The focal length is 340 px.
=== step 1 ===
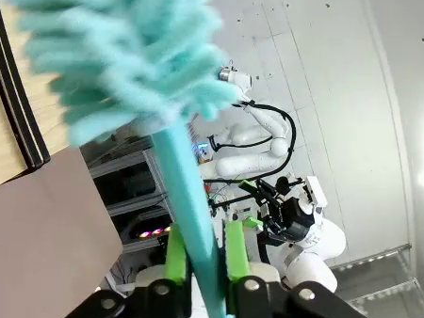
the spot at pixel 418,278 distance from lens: 3.46 m.
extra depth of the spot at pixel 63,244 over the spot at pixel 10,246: 0.16 m.
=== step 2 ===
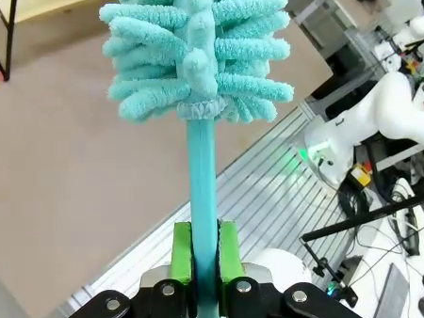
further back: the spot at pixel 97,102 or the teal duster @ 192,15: The spot at pixel 97,102.
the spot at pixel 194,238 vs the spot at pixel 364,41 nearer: The spot at pixel 194,238.
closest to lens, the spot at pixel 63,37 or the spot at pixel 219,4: The spot at pixel 219,4.
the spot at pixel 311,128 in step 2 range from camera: 1.19 m.
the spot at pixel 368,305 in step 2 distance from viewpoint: 0.92 m.
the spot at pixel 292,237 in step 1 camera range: 0.73 m.
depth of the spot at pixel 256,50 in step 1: 3.24 m.
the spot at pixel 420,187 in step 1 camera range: 2.99 m.
